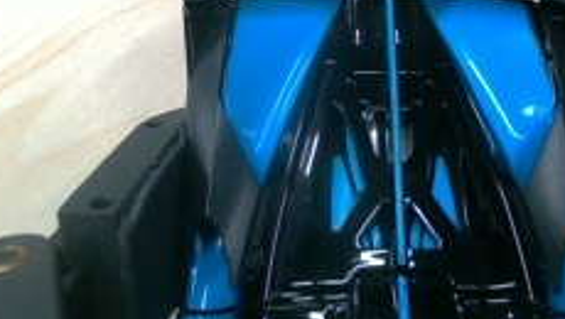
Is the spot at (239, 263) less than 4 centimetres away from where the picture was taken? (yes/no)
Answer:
no
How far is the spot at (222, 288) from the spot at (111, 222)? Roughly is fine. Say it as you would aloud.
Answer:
two centimetres
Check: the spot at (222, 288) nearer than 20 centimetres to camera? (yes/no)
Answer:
yes
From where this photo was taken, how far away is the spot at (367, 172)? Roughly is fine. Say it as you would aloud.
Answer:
eight centimetres
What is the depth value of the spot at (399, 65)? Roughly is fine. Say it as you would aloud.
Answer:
eight centimetres
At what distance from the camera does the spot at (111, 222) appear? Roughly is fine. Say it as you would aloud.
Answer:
six centimetres
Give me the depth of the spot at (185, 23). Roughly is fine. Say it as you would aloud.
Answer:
eight centimetres
